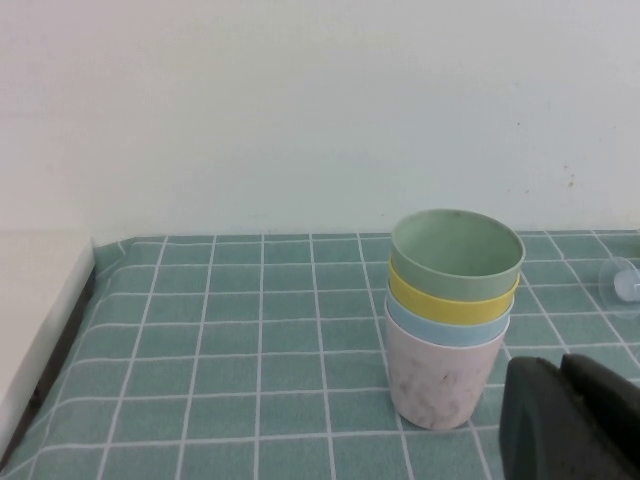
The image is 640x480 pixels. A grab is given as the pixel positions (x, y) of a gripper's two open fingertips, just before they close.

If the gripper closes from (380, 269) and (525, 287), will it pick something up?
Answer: Yes

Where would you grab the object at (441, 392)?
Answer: [[380, 268], [525, 290]]

